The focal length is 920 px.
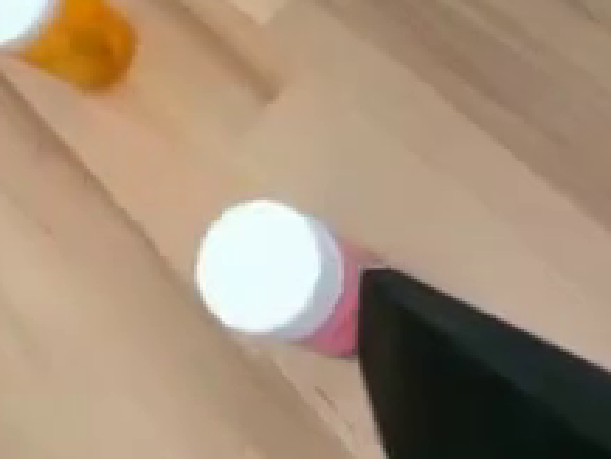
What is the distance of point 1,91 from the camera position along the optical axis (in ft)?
1.38

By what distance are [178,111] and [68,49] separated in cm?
5.3

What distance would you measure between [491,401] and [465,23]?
10.72 inches

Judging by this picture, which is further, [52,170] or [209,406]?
[52,170]

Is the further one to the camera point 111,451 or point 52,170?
point 52,170

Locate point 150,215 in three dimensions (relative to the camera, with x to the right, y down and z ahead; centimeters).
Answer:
(-6.3, -0.5, 37.3)

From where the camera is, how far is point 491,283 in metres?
0.32

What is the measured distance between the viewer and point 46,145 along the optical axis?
1.317ft

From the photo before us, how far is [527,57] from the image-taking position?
0.33 meters

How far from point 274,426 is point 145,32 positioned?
0.18m

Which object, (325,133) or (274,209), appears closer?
(274,209)

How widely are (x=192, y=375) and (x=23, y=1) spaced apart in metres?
0.16

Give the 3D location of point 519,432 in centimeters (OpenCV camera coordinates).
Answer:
(1.6, 1.6, 8.2)

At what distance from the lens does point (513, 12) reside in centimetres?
33.5

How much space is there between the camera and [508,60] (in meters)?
0.33

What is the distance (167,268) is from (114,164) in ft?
0.18

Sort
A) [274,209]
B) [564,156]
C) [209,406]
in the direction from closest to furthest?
[274,209]
[564,156]
[209,406]

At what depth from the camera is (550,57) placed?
1.075 ft

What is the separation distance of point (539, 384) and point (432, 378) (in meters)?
0.01

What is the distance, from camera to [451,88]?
1.109ft

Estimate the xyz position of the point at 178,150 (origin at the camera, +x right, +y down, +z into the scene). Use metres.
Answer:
(-0.052, -0.032, 0.375)

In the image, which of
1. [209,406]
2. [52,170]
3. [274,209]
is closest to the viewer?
[274,209]

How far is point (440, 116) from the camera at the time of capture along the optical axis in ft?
1.11
